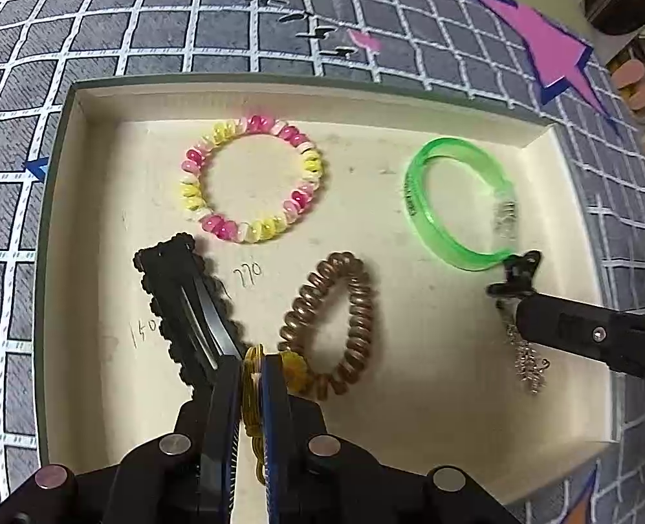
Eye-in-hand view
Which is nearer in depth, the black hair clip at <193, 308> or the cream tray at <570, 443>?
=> the black hair clip
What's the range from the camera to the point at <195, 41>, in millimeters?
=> 208 millimeters
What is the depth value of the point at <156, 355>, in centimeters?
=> 15 centimeters
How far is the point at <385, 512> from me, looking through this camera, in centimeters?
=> 6 centimeters
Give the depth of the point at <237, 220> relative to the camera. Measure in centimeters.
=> 18 centimeters
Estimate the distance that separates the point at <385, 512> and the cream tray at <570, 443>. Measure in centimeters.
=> 22 centimeters
